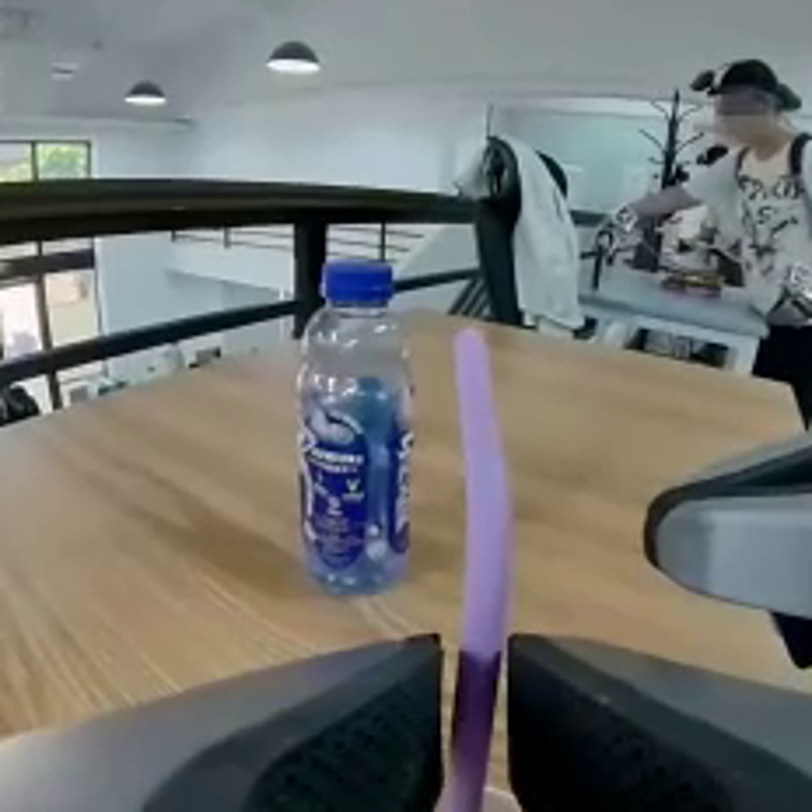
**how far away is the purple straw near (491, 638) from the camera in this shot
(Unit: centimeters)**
approximately 10.2 cm

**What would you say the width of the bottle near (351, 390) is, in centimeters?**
approximately 6.3 cm

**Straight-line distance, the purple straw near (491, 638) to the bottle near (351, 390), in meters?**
approximately 0.206 m

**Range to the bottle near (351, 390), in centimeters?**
approximately 29.0 cm

